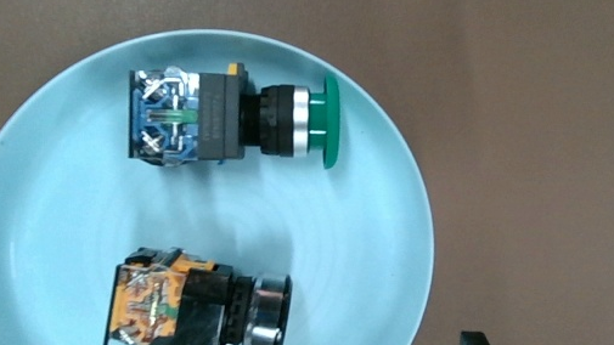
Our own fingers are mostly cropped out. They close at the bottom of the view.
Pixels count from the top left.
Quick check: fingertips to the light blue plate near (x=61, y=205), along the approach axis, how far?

33 mm

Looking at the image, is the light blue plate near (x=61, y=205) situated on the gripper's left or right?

Left

